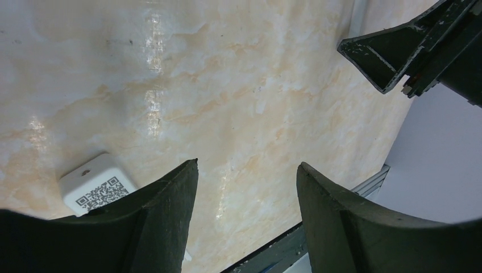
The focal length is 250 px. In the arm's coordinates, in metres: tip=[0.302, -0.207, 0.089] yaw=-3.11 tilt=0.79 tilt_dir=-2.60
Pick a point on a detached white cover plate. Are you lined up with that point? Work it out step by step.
Detached white cover plate: at (98, 183)
Spot straight below the gripper: (184, 126)
Error right in the picture ~ -0.071 m
Error up in the picture ~ -0.009 m
Picture right, in the arm's axes = (cos(yaw), sin(yaw)) = (cos(-3.11), sin(-3.11)) = (-1.000, -0.032)
Picture up, in the arm's axes = (-sin(yaw), cos(yaw)) = (0.032, -1.000)
Move = error right * picture right + error up * picture up = -0.071 * (-1.000, -0.032) + (-0.009) * (0.032, -1.000) = (0.071, 0.011) m
Target = tip + move = (0.302, -0.207) + (0.071, 0.011) = (0.373, -0.196) m
Length of the move = sqrt(0.071**2 + 0.011**2) = 0.072 m
Lined up (within 0.02 m)? 0.072 >= 0.02, so no
